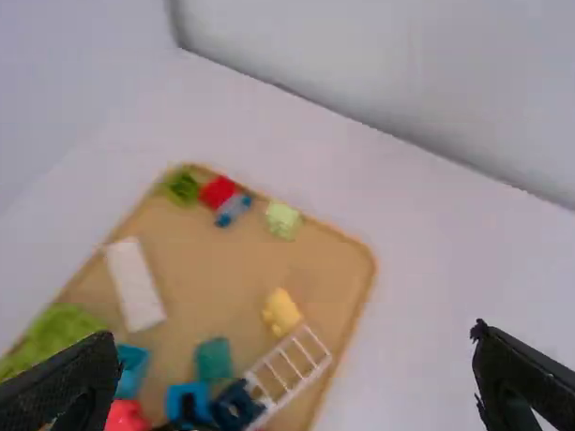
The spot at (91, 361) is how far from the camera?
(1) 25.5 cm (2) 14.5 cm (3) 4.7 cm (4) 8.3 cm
4

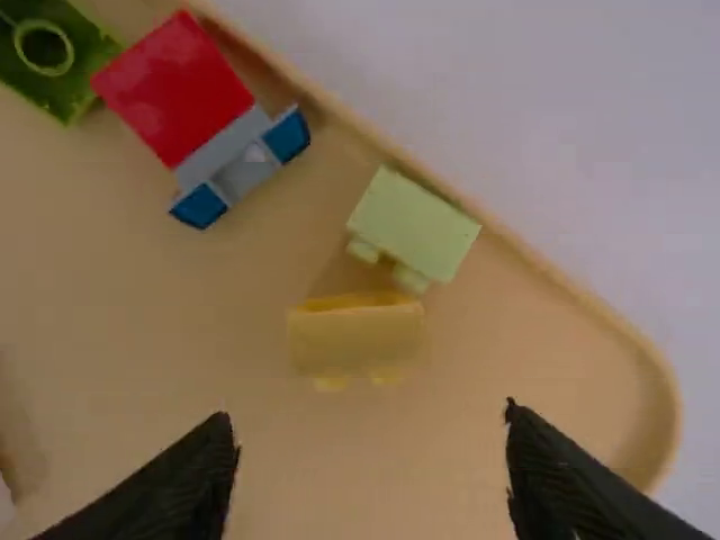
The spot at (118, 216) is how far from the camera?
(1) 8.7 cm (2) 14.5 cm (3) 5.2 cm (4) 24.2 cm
2

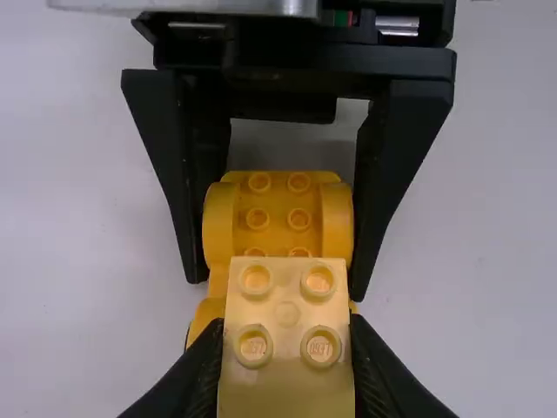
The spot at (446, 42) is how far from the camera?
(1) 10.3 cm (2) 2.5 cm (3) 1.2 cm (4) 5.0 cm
1

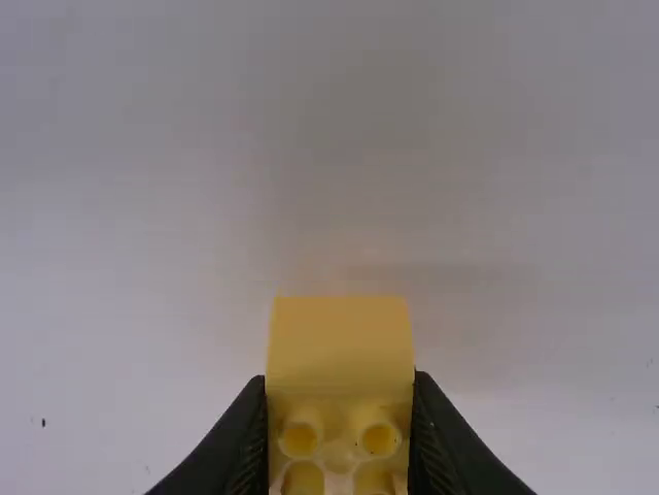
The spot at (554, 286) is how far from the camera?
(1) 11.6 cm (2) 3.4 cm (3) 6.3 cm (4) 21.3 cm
1

